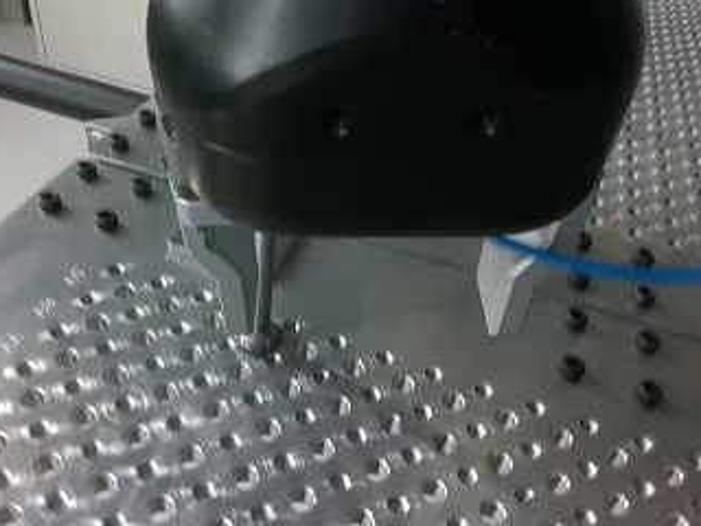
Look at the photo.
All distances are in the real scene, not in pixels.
Prompt: How far off is the point at (55, 191) from the point at (452, 364)?
Response: about 0.205 meters

Prompt: Estimate, in the real 3D scene, the distance from the point at (592, 294) to the point at (44, 202).
Response: about 0.256 meters

Prompt: Looking at this photo, what's the depth of the point at (44, 202)?
Response: about 0.302 meters

Prompt: From this vantage point, how far off is the point at (592, 294)?
Response: about 0.315 meters

